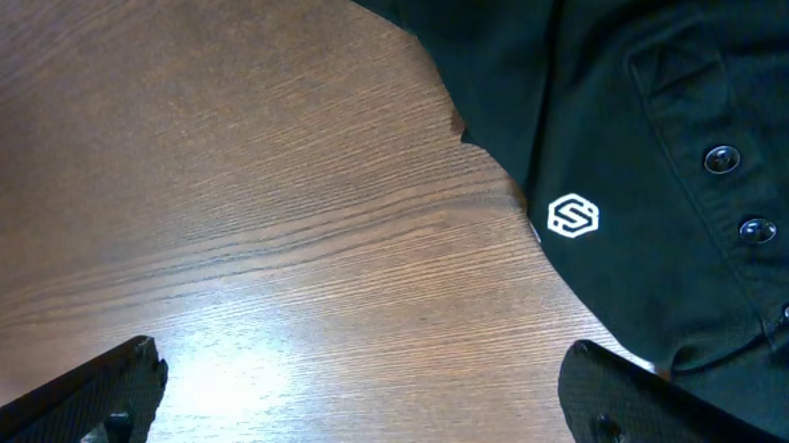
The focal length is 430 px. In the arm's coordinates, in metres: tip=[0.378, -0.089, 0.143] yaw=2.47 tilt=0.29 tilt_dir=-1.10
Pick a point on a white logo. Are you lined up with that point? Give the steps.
White logo: pixel (572, 211)
Where the gripper would land: (436, 186)
Gap right in the picture ≈ 0.065 m
Gap up in the picture ≈ -0.001 m
Picture right, in the arm's axes = (cos(yaw), sin(yaw)) = (cos(2.47), sin(2.47)) = (-0.783, 0.622)
Picture up, in the arm's axes = (-sin(yaw), cos(yaw)) = (-0.622, -0.783)
Move = gap right × picture right + gap up × picture up = 0.065 × (-0.783, 0.622) + (-0.001) × (-0.622, -0.783) = (-0.050, 0.041) m
Goal = tip + move = (0.378, -0.089) + (-0.050, 0.041) = (0.328, -0.048) m
Length of the move = √((-0.050)² + 0.041²) = 0.065 m
Lined up (within 0.02 m)? 0.065 ≥ 0.02, so no
